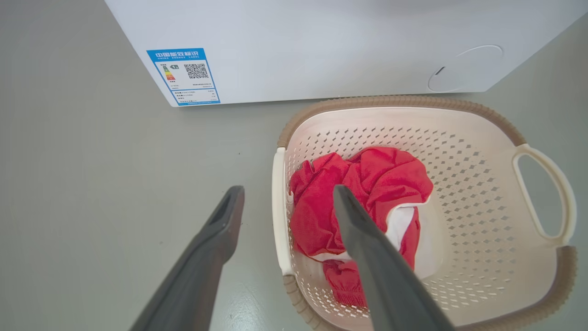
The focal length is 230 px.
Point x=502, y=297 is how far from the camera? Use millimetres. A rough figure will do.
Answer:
approximately 233 mm
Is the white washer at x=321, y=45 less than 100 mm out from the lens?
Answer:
nope
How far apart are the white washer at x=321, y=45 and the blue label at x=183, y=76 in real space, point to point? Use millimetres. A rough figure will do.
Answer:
approximately 191 mm
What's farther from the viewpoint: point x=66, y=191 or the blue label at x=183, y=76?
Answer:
point x=66, y=191
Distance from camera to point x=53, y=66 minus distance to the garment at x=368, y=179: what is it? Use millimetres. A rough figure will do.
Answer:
approximately 138 mm
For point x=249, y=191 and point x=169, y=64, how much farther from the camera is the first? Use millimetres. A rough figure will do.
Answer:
approximately 86 mm
